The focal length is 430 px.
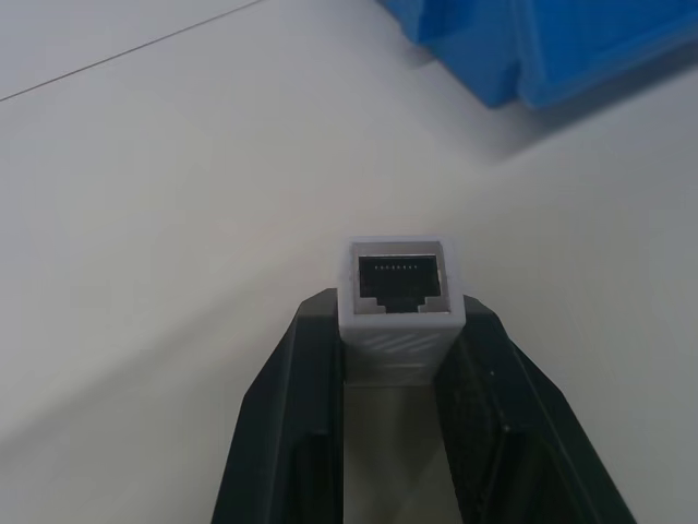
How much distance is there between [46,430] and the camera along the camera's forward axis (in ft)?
0.32

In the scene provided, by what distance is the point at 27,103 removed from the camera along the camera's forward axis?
0.520ft

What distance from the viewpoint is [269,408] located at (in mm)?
62

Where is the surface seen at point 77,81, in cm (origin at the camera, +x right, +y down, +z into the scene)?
(-10.4, -7.0, 16.3)

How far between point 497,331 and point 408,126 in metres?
0.09

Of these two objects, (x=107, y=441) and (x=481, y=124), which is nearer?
(x=107, y=441)

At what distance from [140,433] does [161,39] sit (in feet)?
0.50

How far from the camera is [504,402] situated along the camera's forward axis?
0.06 m

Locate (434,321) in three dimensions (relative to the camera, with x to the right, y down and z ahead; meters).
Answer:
(0.014, 0.010, 0.072)

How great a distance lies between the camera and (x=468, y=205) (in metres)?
0.12

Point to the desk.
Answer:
(163, 239)

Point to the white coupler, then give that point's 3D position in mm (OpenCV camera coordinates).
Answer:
(399, 293), at (9, 5, 74)

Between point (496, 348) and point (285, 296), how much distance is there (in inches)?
2.27

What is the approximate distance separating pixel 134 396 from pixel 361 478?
56 mm

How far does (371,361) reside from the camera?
0.269 feet

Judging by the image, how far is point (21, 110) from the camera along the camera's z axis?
0.514 ft

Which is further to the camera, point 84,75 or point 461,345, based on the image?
point 84,75

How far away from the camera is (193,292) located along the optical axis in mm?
113

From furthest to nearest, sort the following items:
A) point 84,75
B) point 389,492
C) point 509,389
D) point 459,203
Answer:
point 84,75 > point 459,203 > point 389,492 > point 509,389
